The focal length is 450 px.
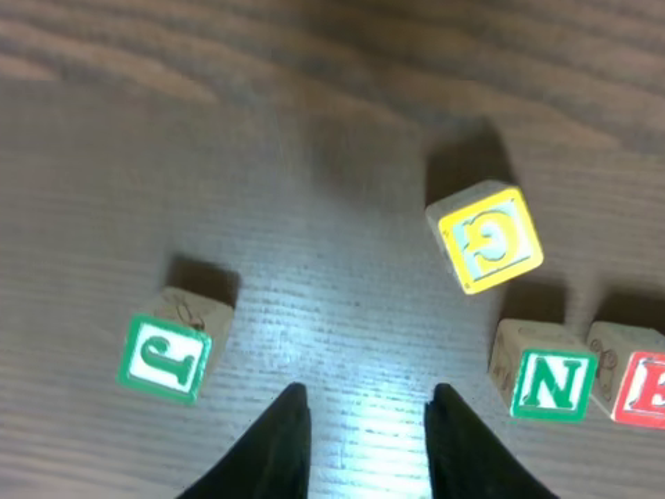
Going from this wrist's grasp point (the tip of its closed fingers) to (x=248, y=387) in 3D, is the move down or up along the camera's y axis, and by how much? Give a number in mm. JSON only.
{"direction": "down", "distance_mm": 27}

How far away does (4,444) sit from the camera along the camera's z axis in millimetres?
215

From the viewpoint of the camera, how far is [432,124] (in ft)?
0.568

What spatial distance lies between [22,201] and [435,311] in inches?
6.88

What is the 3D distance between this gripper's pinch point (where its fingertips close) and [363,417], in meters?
0.117

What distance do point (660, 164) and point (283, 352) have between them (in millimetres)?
175

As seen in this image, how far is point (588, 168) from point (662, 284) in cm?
6.3

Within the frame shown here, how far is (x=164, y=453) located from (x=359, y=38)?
0.199m

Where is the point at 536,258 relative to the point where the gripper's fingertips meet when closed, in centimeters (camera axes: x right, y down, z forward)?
(6.5, -3.1, 5.7)

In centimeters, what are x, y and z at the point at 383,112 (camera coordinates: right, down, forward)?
(2.0, -5.3, 17.3)

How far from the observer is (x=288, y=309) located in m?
0.193

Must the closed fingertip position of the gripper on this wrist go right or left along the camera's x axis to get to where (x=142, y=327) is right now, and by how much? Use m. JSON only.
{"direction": "left", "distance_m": 0.074}

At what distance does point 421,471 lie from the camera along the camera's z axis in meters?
0.208

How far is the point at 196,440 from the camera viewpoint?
210 millimetres

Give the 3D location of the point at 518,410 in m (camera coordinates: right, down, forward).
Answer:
(0.071, 0.061, 0.166)

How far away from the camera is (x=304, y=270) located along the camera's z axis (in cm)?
18.9

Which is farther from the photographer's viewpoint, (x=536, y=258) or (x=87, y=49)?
(x=87, y=49)

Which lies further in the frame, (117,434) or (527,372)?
(117,434)

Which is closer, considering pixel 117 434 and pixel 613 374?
pixel 613 374

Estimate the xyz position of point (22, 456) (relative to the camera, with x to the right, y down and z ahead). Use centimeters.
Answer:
(-14.2, 9.6, 21.6)

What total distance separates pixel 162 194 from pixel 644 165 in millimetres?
195

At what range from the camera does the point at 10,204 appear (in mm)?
190

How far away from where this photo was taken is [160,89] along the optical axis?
0.176 meters

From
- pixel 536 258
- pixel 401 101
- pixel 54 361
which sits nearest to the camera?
pixel 536 258

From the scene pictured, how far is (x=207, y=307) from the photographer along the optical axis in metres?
0.186

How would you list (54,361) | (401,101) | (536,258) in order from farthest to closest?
(54,361) → (401,101) → (536,258)

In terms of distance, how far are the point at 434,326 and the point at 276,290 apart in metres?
0.069
